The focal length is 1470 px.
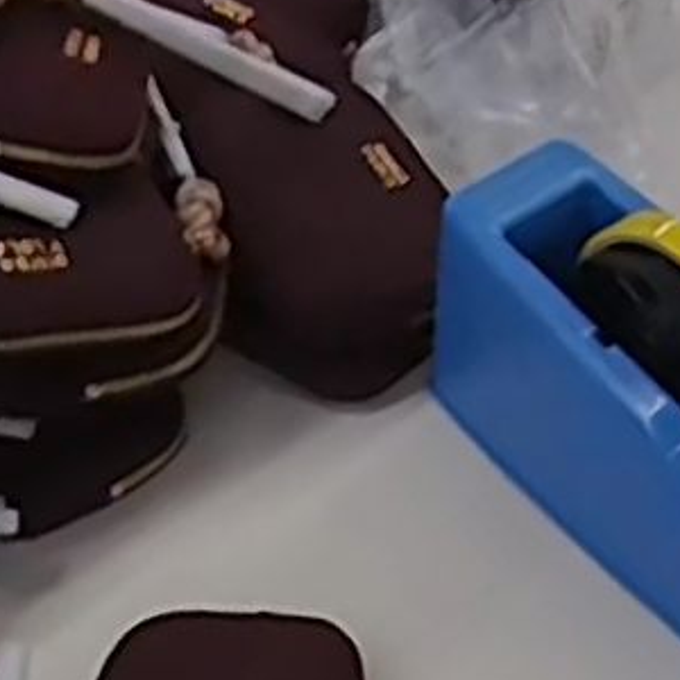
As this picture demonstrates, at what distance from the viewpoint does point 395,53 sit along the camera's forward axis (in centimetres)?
64.4

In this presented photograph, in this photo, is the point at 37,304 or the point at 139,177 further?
the point at 139,177

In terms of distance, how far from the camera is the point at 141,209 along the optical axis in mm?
507

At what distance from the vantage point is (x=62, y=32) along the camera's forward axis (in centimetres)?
51.7

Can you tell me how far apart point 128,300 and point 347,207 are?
10.2 centimetres

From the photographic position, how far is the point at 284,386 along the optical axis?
1.837 feet

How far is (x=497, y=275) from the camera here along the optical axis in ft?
1.53

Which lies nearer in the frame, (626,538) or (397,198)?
(626,538)

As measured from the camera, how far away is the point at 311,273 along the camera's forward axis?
1.767 ft

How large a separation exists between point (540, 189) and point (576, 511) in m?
0.11

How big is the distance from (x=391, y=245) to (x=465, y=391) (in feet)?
0.20

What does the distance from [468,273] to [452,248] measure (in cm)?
1.0

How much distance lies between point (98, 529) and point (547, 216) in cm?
19.0

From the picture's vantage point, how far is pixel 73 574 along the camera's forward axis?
1.674 feet

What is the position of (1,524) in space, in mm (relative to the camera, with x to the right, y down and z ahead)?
(-109, 60, 492)

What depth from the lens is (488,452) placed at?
52.7 centimetres

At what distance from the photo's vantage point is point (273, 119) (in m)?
0.55

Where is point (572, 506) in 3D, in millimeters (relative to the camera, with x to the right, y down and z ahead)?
(79, 57, 492)

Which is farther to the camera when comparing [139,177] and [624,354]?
[139,177]

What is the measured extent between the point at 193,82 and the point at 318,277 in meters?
0.08

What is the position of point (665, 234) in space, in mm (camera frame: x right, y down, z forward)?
(98, -32, 438)
